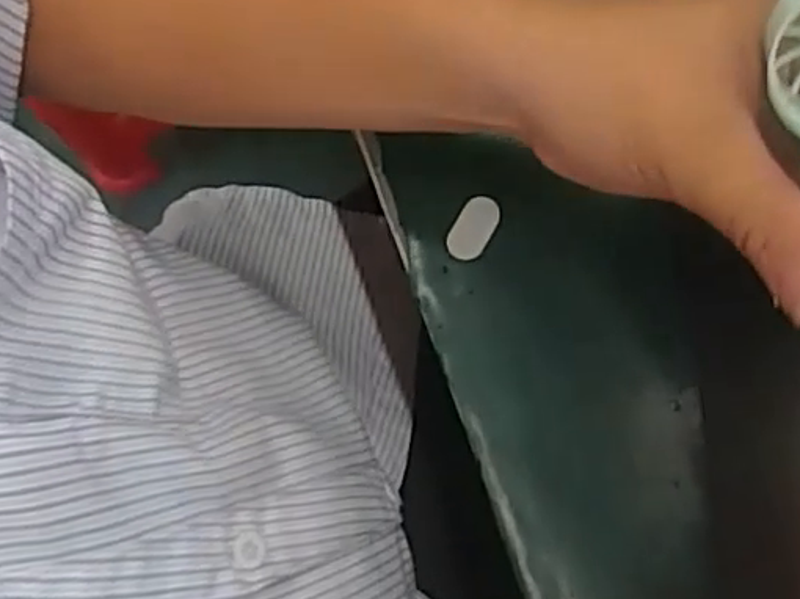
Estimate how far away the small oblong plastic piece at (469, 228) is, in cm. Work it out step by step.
Endpoints: (491, 198), (455, 260)
Actual size ≈ 2.8 cm
Apparent size = √((491 - 455)² + (260 - 198)²) = 72 px
Focal length ≈ 920 px
Distance from the camera = focal length × actual size / apparent size = 920 × 2.8 / 72 = 35.8 cm
